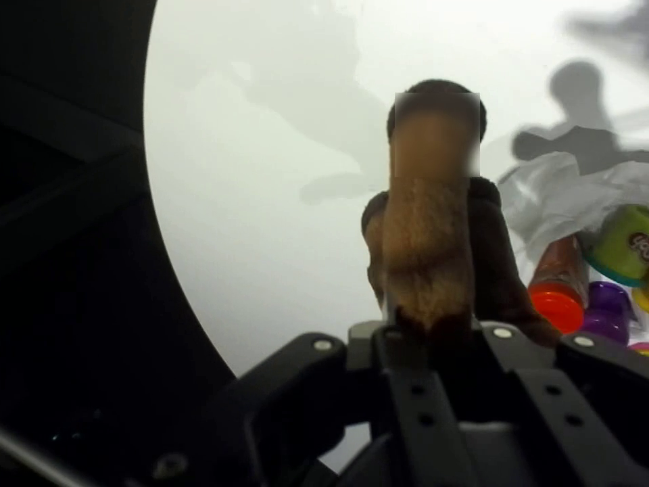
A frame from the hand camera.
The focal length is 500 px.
distant one of the point at 423,307, the point at 556,432:
The point at 423,307.
distant one of the point at 161,144, the point at 271,343:
The point at 271,343.
distant one of the point at 537,339, the point at 535,130:
The point at 535,130.
camera range to the point at 78,102:
1656 mm.
Euclidean the point at 271,343–the point at 537,339:
596 mm.
est. distance the point at 423,307 to the point at 556,432:
55 mm.
